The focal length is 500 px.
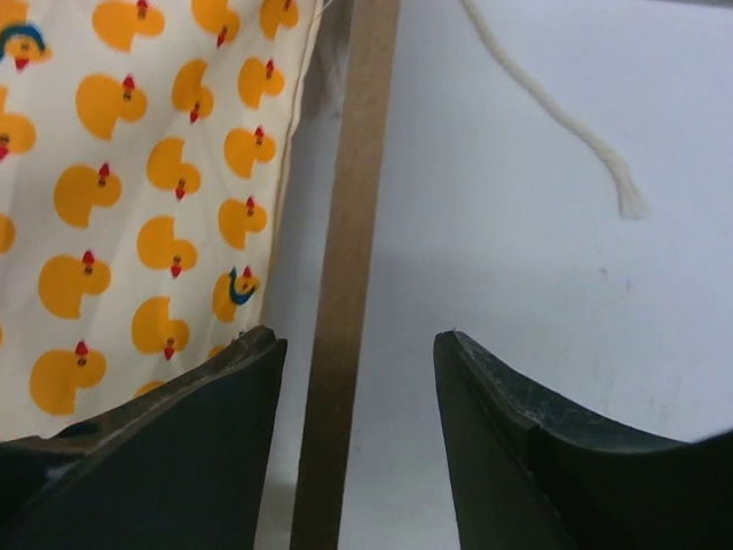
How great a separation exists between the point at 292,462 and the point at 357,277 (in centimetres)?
18.2

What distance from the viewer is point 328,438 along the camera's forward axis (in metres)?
0.125

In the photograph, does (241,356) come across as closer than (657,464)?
No

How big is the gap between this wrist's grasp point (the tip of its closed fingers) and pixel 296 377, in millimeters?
135

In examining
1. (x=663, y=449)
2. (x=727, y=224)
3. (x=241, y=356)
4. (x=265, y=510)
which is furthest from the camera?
(x=727, y=224)

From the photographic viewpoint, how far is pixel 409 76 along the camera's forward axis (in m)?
0.286

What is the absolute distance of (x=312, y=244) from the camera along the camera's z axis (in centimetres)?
27.8

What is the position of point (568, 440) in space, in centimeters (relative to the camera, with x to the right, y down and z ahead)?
(2.5, 2.1, 6.2)

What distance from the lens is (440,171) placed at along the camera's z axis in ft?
0.934

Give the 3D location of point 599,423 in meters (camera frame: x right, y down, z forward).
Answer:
(0.036, 0.023, 0.077)

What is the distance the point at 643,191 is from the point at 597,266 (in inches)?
2.10

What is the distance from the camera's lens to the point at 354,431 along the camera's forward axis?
10.83 inches

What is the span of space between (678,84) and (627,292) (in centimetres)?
13.2

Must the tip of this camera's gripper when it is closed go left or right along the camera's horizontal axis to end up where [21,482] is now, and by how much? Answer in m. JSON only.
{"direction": "left", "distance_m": 0.029}

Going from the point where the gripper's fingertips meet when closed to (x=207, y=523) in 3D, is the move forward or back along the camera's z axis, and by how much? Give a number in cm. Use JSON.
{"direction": "back", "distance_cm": 6.0}

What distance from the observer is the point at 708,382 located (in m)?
0.291

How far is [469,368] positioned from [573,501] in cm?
5.4

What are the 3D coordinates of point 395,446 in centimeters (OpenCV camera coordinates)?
(1.6, 9.5, 27.6)

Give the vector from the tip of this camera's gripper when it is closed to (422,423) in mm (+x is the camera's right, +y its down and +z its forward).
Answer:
(34, 65, 128)

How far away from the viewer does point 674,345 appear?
290 mm

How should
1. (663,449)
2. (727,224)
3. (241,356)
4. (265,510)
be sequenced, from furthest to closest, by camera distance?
(727,224), (265,510), (241,356), (663,449)

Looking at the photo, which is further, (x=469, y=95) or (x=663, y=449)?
(x=469, y=95)

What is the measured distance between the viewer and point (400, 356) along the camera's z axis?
0.278 m

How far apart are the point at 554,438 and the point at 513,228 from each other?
236mm

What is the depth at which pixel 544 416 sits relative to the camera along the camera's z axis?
7.9 cm

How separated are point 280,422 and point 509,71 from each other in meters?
0.240

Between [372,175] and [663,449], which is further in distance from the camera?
[372,175]
